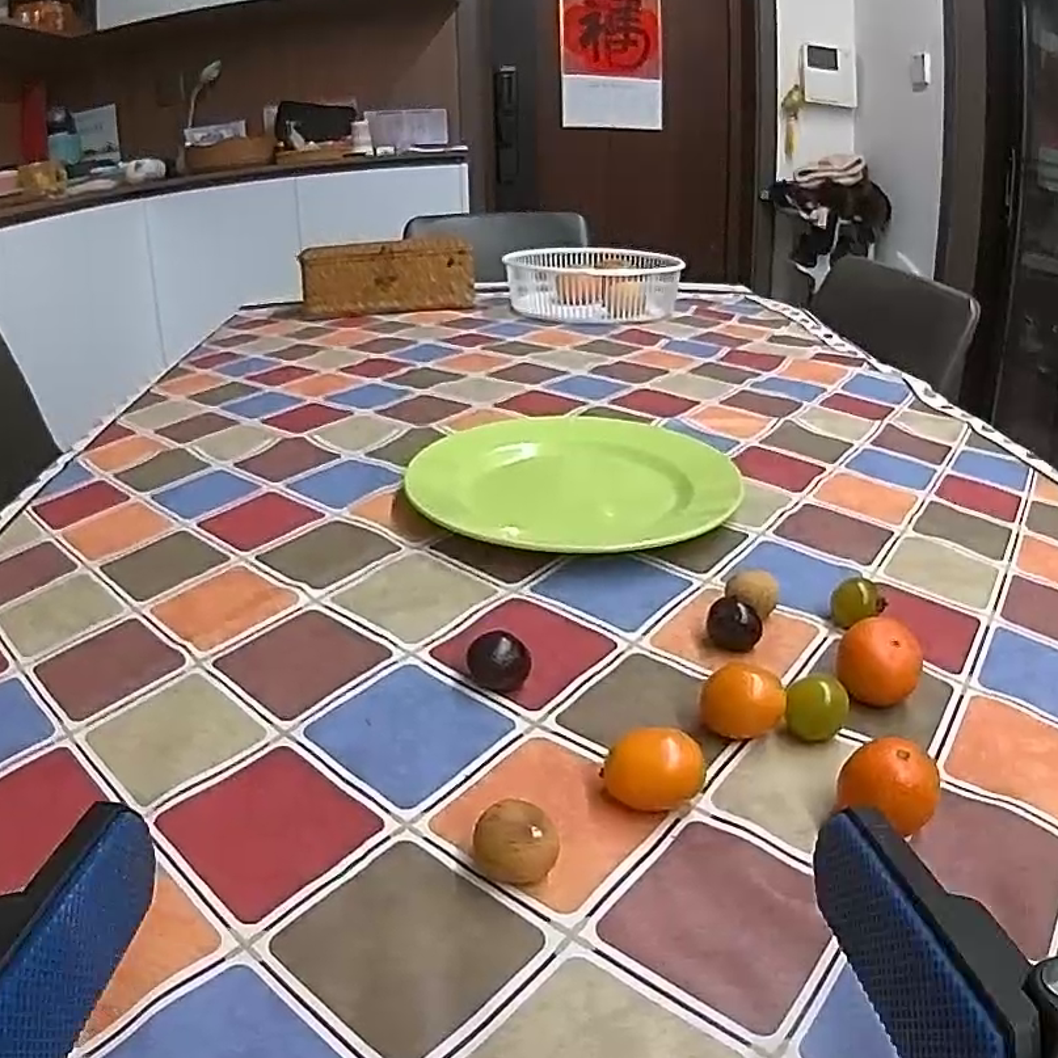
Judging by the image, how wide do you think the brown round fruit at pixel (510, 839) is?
2.9 cm
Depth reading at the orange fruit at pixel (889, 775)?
25.6 cm
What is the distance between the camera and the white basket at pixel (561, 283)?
100.8 cm
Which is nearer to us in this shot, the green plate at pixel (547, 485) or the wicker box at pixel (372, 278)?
the green plate
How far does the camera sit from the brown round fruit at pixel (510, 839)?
25.4 cm
